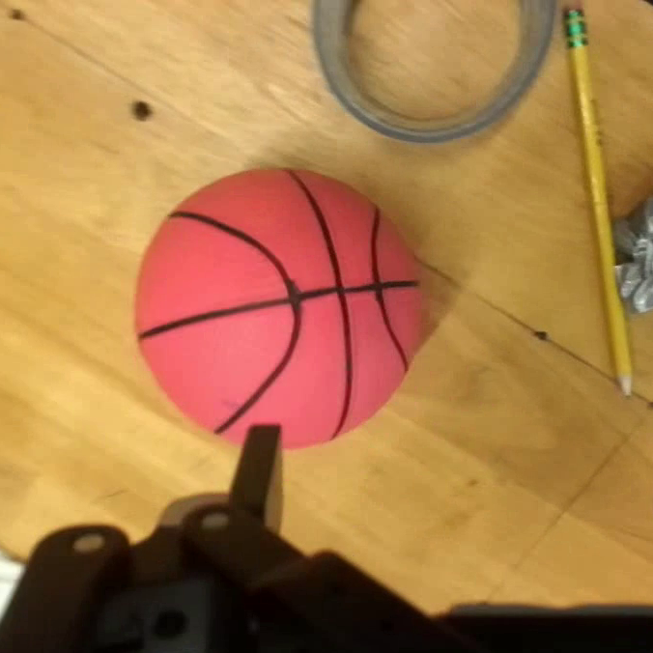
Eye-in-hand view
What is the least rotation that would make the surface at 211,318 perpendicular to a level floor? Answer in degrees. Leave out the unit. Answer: 80
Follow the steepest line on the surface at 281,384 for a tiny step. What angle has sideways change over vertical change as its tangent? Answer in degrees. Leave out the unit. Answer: 73
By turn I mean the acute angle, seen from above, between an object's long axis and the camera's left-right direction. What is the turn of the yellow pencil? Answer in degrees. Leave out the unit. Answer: 75
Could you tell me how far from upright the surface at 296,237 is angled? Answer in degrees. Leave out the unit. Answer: 44
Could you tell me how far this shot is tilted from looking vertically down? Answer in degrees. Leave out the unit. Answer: 21
